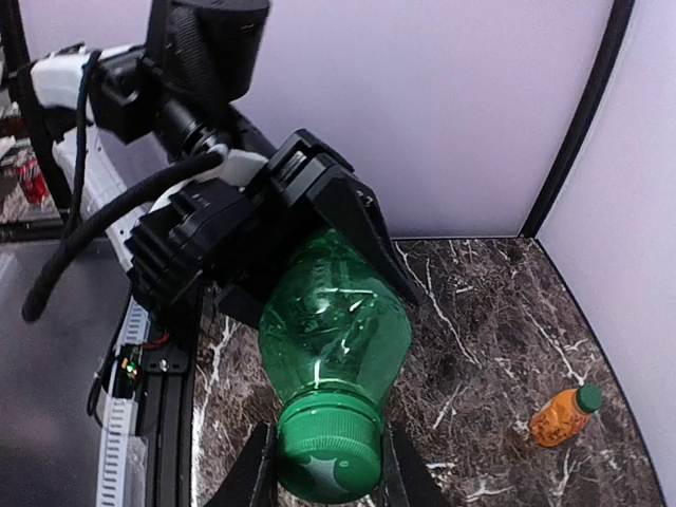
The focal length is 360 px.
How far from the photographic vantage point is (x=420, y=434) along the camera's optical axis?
432 mm

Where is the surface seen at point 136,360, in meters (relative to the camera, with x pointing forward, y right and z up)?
(0.465, -0.280, -0.156)

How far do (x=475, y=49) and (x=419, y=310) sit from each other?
0.44m

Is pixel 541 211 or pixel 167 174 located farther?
pixel 541 211

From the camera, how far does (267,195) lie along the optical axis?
16.8 cm

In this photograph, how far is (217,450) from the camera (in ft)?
1.29

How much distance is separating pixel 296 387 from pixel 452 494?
40.7 centimetres

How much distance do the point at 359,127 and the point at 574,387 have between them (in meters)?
0.57

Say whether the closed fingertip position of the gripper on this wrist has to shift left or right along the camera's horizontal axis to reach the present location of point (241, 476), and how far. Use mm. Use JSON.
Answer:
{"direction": "left", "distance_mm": 19}

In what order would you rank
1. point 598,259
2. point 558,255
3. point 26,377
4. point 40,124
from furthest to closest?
point 558,255 → point 598,259 → point 26,377 → point 40,124

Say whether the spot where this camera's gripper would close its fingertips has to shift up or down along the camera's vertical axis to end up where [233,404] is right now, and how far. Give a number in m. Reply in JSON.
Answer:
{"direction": "down", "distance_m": 0.146}

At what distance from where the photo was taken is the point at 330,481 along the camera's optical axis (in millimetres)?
79

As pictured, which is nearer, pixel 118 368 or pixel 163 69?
pixel 163 69

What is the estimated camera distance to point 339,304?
0.430 feet

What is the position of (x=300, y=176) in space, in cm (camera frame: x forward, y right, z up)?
(16.2, -1.3, 3.5)

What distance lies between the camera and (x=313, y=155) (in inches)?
6.52

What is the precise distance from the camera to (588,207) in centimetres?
60.1

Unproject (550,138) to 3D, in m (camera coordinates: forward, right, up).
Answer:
(0.620, 0.456, 0.236)

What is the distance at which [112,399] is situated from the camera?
16.34 inches

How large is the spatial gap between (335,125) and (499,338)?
0.44 metres

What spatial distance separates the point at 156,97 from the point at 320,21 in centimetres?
33.3

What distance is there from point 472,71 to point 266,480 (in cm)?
61.7

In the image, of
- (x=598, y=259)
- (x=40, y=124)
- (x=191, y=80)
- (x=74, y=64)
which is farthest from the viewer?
(x=598, y=259)

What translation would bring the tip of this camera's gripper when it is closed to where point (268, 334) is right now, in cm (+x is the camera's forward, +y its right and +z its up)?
(4.3, -2.3, 2.1)

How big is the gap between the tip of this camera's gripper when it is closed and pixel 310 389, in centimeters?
1.7

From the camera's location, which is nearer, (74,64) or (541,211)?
(74,64)

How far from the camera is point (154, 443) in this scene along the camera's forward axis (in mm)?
385
